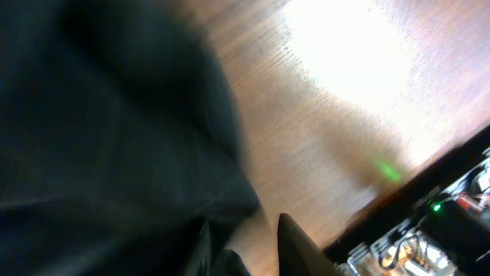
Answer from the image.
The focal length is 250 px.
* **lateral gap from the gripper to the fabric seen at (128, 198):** left: 0.075 m
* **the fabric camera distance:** 0.160 m
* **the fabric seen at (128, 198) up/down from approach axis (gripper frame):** down: 0.033 m
